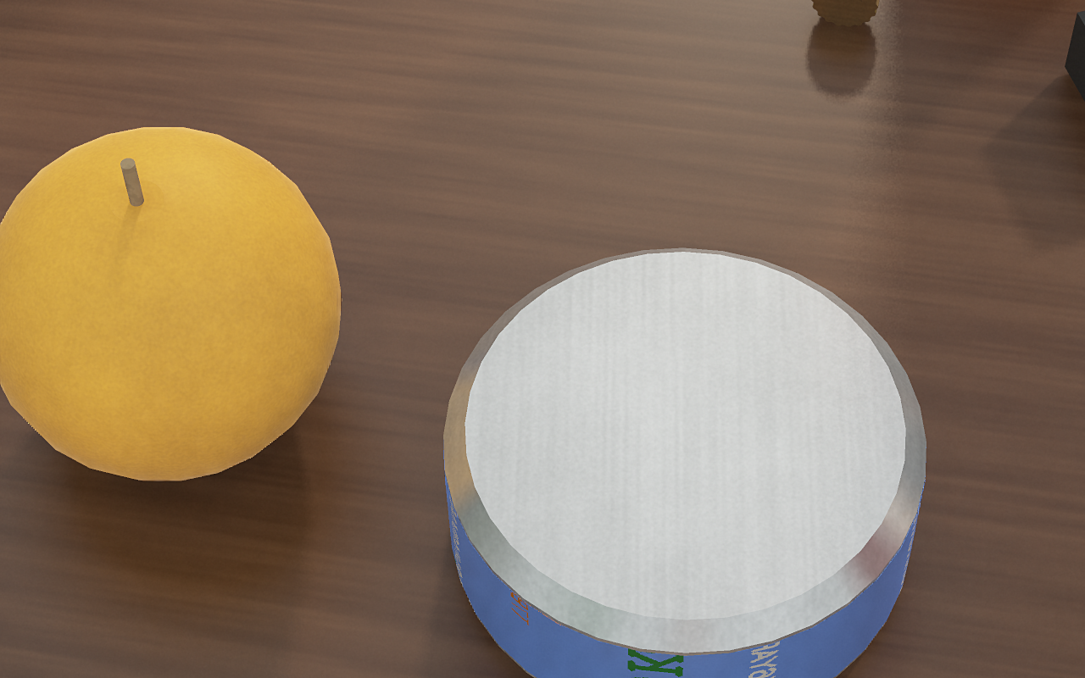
Question: Determine the distance from the point at 947,308 to the can at 682,473.
Answer: 0.09 meters.

Question: distance from the point at 497,255 to the point at 49,162?
Answer: 0.10 meters.

Question: The can at 682,473 is how far from the camera?
Answer: 0.42 meters.

Question: Estimate how far from the lens the point at 140,267 is.
Answer: 0.41 meters.

